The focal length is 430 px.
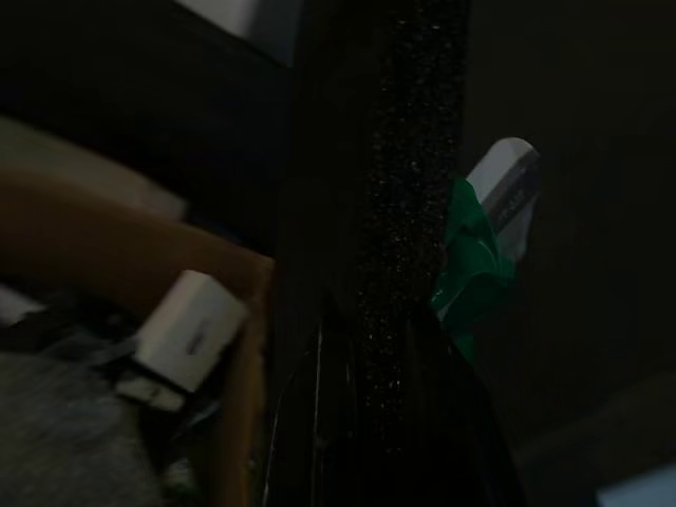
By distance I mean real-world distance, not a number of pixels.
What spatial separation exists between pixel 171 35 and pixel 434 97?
448 mm

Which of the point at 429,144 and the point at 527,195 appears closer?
the point at 429,144

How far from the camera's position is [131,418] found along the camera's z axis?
0.303 metres

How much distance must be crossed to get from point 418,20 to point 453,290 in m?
0.072

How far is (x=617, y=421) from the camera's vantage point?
14.13 inches

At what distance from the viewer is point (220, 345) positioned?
1.391ft

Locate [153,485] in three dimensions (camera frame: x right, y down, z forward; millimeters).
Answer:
(-120, 156, 278)

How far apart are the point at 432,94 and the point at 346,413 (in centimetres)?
6.3

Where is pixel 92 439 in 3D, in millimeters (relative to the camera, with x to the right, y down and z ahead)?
(-152, 120, 265)

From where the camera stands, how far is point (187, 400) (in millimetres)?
397

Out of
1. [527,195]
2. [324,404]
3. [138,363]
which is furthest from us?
[138,363]

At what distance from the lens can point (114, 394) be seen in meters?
0.309

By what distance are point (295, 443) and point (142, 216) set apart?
398 mm

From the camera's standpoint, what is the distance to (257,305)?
17.64 inches

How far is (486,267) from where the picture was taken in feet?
0.410

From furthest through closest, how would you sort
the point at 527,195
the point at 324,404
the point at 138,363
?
the point at 138,363 > the point at 527,195 > the point at 324,404

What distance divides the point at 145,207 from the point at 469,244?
1.364ft

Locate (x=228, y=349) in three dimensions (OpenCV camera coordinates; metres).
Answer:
(-0.109, 0.103, 0.432)

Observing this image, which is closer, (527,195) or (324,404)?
(324,404)

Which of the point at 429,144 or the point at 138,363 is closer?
the point at 429,144

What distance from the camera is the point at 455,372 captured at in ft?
0.253

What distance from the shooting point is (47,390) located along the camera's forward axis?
26.8cm
